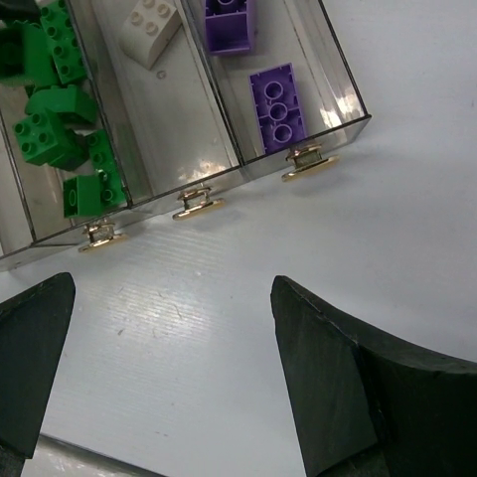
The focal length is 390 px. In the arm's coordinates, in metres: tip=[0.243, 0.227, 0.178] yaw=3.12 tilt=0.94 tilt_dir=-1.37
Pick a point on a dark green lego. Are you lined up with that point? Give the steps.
Dark green lego: pixel (63, 44)
Spot straight below the gripper: (240, 267)
Offset right in the picture ≈ -0.136 m
Offset up in the picture ≈ 0.180 m
Picture right, in the arm's axes = (cos(yaw), sin(yaw)) = (cos(3.12), sin(3.12)) = (-1.000, 0.022)
Picture up, in the arm's axes = (-sin(yaw), cos(yaw)) = (-0.022, -1.000)
Move = offset right × picture right + offset up × picture up = -0.136 × (-1.000, 0.022) + 0.180 × (-0.022, -1.000) = (0.132, -0.183) m
Target = tip + move = (0.243, 0.227) + (0.132, -0.183) = (0.375, 0.044) m
Length of the move = √(0.132² + (-0.183)²) = 0.226 m
Lined up (within 0.02 m)? 0.226 ≥ 0.02, so no
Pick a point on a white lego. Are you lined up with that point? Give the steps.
White lego: pixel (153, 22)
Spot straight below the gripper: (240, 267)
Offset right in the picture ≈ -0.061 m
Offset up in the picture ≈ 0.190 m
Picture right, in the arm's axes = (cos(yaw), sin(yaw)) = (cos(3.12), sin(3.12)) = (-1.000, 0.022)
Picture up, in the arm's axes = (-sin(yaw), cos(yaw)) = (-0.022, -1.000)
Move = offset right × picture right + offset up × picture up = -0.061 × (-1.000, 0.022) + 0.190 × (-0.022, -1.000) = (0.057, -0.191) m
Target = tip + move = (0.243, 0.227) + (0.057, -0.191) = (0.300, 0.036) m
Length of the move = √(0.057² + (-0.191)²) = 0.199 m
Lined up (within 0.02 m)? 0.199 ≥ 0.02, so no
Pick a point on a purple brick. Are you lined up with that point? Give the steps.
Purple brick: pixel (274, 93)
Spot straight below the gripper: (240, 267)
Offset right in the picture ≈ 0.028 m
Offset up in the picture ≈ 0.128 m
Picture right, in the arm's axes = (cos(yaw), sin(yaw)) = (cos(3.12), sin(3.12)) = (-1.000, 0.022)
Picture up, in the arm's axes = (-sin(yaw), cos(yaw)) = (-0.022, -1.000)
Move = offset right × picture right + offset up × picture up = 0.028 × (-1.000, 0.022) + 0.128 × (-0.022, -1.000) = (-0.031, -0.127) m
Target = tip + move = (0.243, 0.227) + (-0.031, -0.127) = (0.212, 0.100) m
Length of the move = √((-0.031)² + (-0.127)²) = 0.131 m
Lined up (within 0.02 m)? 0.131 ≥ 0.02, so no
